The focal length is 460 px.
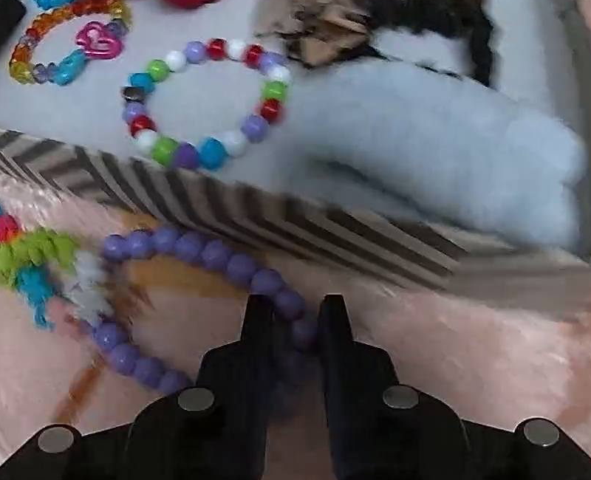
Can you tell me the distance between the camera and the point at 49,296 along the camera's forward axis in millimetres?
132

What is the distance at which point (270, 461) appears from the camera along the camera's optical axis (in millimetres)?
108

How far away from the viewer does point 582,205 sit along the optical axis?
0.376ft

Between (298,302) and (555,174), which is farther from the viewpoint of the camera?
(298,302)

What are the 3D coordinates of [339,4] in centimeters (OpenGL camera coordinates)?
(1.8, 9.2, -16.1)

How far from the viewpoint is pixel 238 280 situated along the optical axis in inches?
5.22

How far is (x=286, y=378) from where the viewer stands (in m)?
0.120

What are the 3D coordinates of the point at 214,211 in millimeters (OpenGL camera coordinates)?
(-21, 7, -118)

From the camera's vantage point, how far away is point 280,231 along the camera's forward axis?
0.389 ft

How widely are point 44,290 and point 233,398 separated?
0.085 meters

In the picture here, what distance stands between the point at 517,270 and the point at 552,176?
2.8 cm

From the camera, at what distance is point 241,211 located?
0.373 feet

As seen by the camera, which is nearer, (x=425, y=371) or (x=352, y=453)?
(x=352, y=453)

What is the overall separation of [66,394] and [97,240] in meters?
0.053

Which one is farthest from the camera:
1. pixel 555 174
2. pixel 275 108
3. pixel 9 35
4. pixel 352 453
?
pixel 9 35

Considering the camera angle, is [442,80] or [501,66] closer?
[442,80]

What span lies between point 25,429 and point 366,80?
0.144 m

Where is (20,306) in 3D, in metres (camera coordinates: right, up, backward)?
(-0.092, -0.025, -0.133)

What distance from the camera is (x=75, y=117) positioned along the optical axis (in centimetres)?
17.2

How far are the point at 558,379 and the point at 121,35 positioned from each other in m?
0.230

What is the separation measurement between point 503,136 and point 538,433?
0.075m

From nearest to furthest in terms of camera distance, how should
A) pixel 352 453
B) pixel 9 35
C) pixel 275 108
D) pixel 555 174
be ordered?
pixel 352 453 < pixel 555 174 < pixel 275 108 < pixel 9 35

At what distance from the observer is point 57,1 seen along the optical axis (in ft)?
0.706
